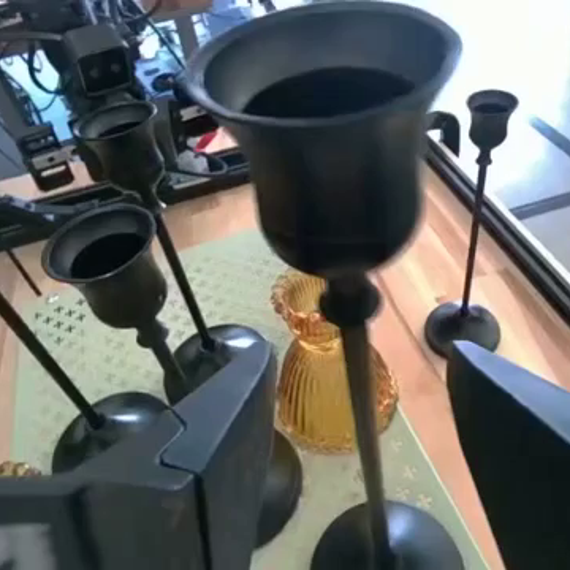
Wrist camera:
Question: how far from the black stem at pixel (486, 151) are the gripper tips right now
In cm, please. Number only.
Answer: 26.7

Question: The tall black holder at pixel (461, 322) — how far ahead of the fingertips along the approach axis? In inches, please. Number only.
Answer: 13.3

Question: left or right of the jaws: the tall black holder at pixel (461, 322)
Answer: right

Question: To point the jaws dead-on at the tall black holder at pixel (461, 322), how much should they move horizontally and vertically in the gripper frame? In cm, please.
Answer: right 11.5 / down 14.7

